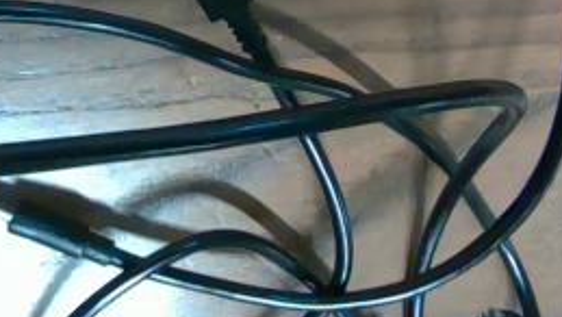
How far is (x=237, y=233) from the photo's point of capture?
0.600 ft

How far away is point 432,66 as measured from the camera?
19.2 centimetres

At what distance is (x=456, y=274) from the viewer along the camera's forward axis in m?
0.197

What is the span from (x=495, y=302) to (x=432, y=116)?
0.208 feet

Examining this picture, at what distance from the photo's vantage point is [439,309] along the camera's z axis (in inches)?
8.59

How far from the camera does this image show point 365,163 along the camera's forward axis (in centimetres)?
19.4

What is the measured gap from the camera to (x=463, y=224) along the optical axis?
8.32 inches

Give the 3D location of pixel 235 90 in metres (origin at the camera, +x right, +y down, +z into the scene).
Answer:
(-0.012, -0.017, 0.174)

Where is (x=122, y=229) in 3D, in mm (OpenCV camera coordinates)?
(-40, 18, 174)

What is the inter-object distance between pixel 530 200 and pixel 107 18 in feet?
0.391

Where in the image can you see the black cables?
(298, 116)

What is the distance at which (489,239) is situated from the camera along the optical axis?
197 millimetres

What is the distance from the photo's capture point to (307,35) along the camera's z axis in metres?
0.176

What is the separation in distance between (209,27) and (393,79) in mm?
52

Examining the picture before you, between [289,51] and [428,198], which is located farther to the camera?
[428,198]

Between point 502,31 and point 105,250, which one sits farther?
point 502,31

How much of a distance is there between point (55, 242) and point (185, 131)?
41mm
